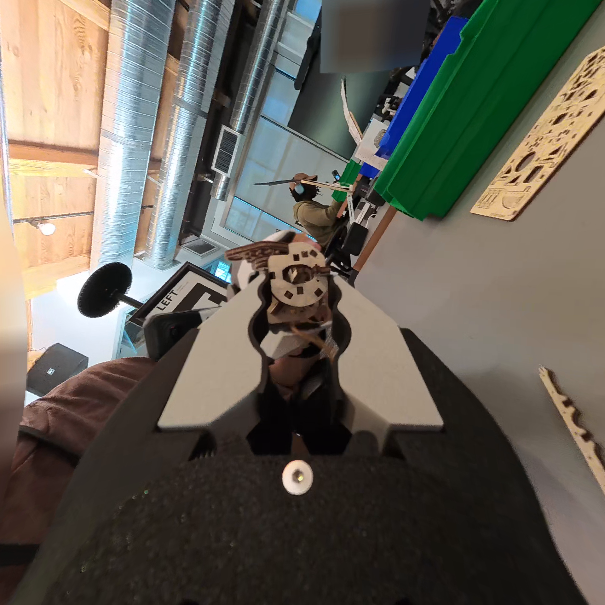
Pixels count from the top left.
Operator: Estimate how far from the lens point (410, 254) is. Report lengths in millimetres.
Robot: 455
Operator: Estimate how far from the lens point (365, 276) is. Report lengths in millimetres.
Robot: 687
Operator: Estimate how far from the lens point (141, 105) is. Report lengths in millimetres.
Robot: 2349
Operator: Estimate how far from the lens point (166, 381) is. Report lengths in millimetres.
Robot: 74
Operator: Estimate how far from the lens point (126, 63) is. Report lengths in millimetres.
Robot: 2112
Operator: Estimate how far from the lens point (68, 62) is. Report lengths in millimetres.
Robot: 2211
